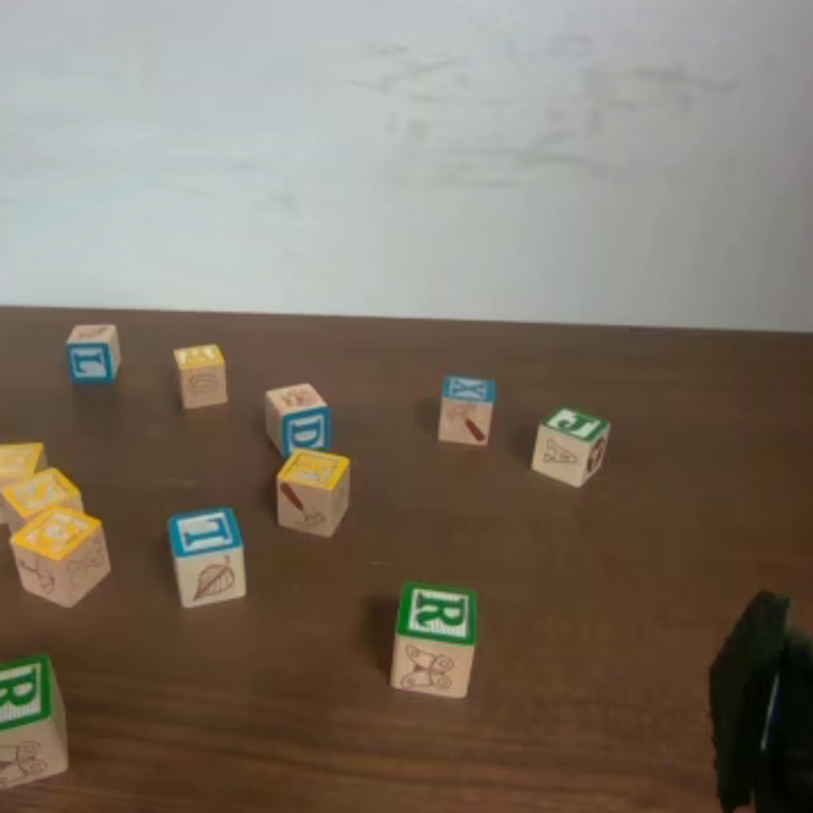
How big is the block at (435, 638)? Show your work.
True size ≈ 4.2 cm
Opposite edges: (429, 692), (442, 585)
Apparent size = √((442 - 429)² + (692 - 585)²) = 108 px
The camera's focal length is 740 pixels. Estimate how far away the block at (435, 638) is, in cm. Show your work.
Depth = focal length · true size / apparent size = 740 · 4.2 / 108 = 28.8 cm
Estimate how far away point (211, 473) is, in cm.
42.7
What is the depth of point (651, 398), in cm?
50.1
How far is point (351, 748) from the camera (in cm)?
27.3
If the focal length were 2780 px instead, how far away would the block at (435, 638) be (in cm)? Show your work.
Depth = focal length · true size / apparent size = 2780 · 4.2 / 108 = 108.1 cm
